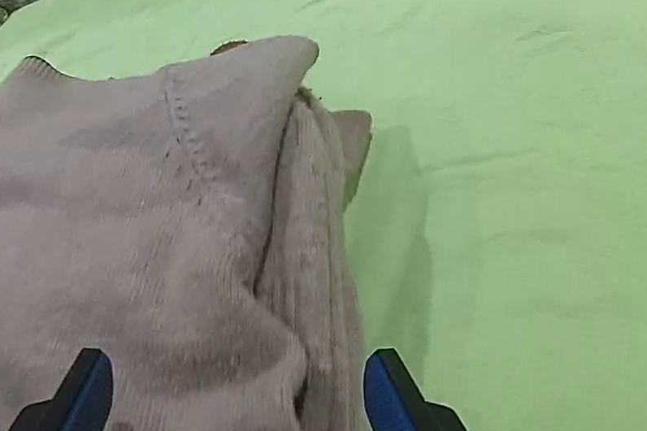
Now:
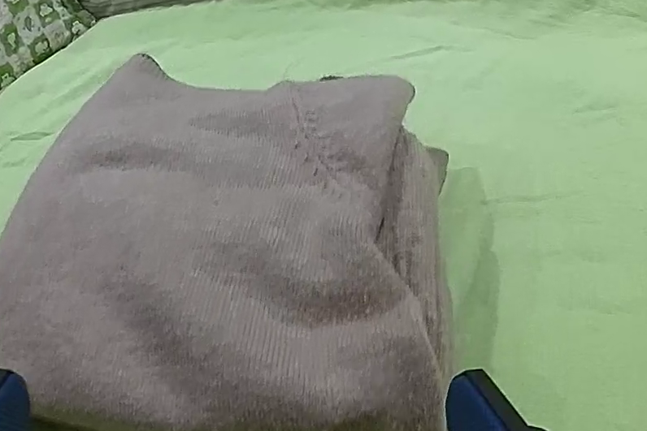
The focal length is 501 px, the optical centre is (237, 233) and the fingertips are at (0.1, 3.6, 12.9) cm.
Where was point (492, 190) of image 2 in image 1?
[426, 154]
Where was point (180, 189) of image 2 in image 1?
[45, 234]
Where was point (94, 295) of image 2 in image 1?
out of view
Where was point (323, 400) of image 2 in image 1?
out of view
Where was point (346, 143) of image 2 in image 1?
[219, 145]
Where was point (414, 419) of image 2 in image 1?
out of view
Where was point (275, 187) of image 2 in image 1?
[142, 214]
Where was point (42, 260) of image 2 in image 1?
out of view
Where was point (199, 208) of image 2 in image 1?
[59, 258]
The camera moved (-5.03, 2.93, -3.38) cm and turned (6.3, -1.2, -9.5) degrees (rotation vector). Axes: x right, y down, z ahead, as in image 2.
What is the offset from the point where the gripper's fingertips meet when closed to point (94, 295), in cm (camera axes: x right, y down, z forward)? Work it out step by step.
Same point in image 1: out of view, so can't triangulate
Depth by eye ≈ 20.1 cm
Right of the camera ≈ -5.9 cm
Down from the camera ≈ 2.6 cm
Offset = (right, down, depth) - fingertips = (-5.9, 2.6, 20.1) - (0.1, 3.6, 12.9) = (-6.0, -1.0, 7.2) cm
Between the fingers? no
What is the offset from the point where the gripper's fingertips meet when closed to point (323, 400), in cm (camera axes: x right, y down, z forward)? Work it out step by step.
Same point in image 1: out of view, so can't triangulate
Depth by eye ≈ 15.0 cm
Right of the camera ≈ 2.7 cm
Down from the camera ≈ 5.3 cm
Offset = (right, down, depth) - fingertips = (2.7, 5.3, 15.0) - (0.1, 3.6, 12.9) = (2.6, 1.7, 2.1) cm
Between the fingers? no
